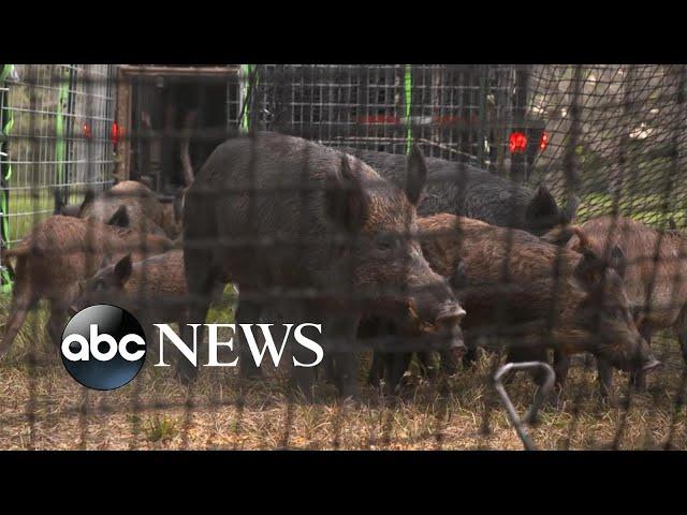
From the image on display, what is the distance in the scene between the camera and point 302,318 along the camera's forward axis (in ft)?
17.9

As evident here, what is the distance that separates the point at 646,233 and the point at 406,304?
1.71 meters

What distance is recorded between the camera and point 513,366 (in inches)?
177

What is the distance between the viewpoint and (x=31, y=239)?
6.17 metres

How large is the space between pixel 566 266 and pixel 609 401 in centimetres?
77

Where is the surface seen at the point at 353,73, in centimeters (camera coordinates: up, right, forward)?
(75, 4, 487)

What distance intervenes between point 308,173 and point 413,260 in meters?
0.72

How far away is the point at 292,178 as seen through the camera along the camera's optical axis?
222 inches

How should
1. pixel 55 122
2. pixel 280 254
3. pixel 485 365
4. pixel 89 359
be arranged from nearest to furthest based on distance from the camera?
pixel 89 359
pixel 280 254
pixel 485 365
pixel 55 122

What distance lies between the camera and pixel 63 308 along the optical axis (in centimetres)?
663

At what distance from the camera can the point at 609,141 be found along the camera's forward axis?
6926 mm

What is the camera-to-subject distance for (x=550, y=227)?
640 centimetres

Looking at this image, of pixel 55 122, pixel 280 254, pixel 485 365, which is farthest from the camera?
pixel 55 122

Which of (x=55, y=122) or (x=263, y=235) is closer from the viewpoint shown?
(x=263, y=235)

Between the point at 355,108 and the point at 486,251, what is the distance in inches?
143

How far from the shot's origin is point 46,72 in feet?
28.0

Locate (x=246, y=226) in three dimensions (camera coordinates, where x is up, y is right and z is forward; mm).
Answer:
(150, -478, 5863)

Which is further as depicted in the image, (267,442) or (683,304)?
(683,304)

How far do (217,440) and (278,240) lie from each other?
0.96 m

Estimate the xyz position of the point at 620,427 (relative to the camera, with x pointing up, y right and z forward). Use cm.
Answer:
(-74, 120, 517)

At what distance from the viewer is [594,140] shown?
6934 mm

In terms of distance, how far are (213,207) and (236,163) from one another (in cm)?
27

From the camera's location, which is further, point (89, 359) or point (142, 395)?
point (142, 395)
